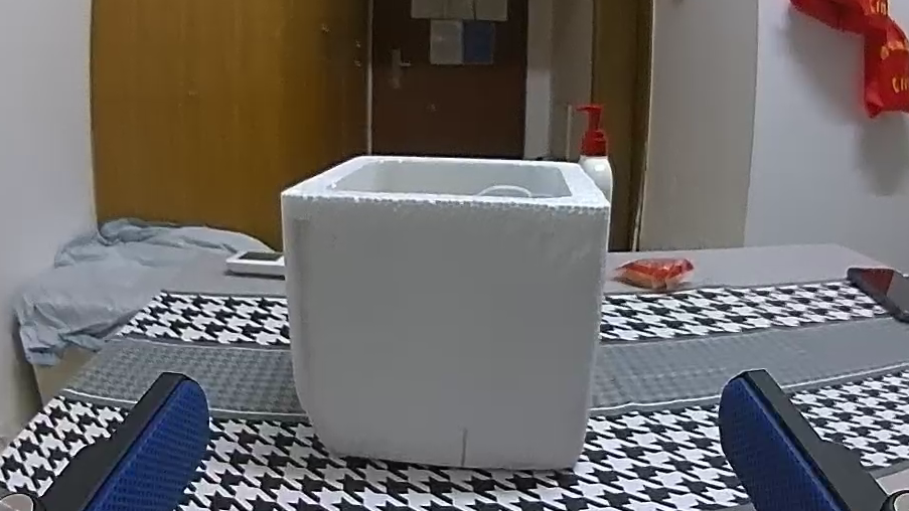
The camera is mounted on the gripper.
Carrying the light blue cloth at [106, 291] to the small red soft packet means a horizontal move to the right in the frame.
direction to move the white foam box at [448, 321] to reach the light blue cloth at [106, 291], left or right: left
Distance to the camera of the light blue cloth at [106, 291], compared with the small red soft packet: farther.
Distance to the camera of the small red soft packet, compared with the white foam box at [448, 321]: farther.
